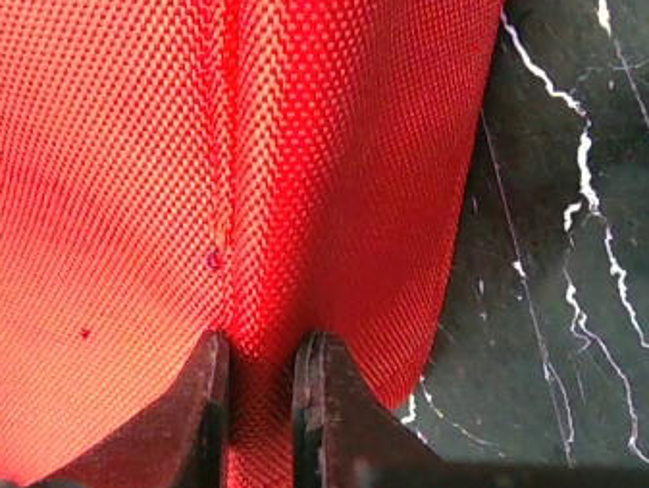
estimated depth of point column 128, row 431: 9.2 cm.
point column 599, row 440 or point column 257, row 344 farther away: Point column 599, row 440.
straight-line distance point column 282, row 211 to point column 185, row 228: 2.0 cm.
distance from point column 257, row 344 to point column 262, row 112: 4.2 cm.
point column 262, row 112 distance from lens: 11.8 cm.
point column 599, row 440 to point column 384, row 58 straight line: 12.2 cm.
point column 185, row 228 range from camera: 13.5 cm.
